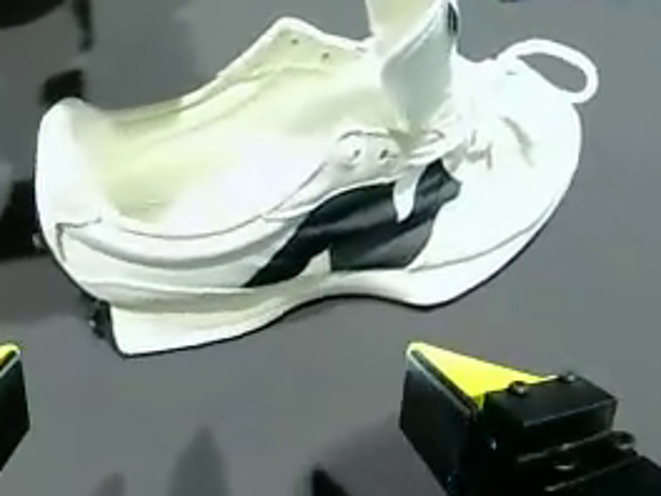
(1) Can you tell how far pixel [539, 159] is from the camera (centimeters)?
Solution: 25.9 cm
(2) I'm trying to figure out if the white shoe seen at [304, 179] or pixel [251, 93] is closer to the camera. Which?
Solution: The white shoe seen at [304, 179]
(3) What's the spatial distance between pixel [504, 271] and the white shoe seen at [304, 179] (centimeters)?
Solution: 15.4 cm
